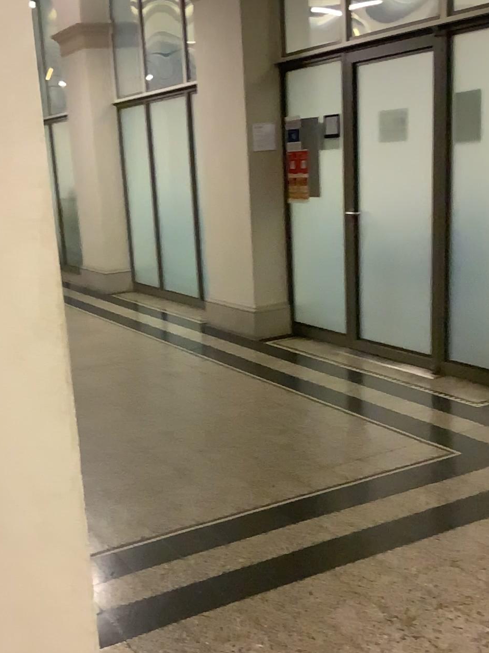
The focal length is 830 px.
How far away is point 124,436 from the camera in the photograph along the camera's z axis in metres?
4.62

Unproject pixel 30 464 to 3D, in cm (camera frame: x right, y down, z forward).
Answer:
(-39, 25, 149)

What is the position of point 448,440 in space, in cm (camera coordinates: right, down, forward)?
(105, 59, 431)

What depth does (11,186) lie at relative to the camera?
1.41m

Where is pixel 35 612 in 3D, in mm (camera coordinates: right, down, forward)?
(-397, 542, 1541)

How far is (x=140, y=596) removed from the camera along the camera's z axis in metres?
2.90

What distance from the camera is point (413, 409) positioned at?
15.9 ft

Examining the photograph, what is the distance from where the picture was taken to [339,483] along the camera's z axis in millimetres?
3839

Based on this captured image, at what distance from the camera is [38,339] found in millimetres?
1463

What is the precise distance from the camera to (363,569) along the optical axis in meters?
3.02

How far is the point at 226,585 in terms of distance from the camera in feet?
9.69

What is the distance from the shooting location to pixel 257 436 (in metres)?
4.54
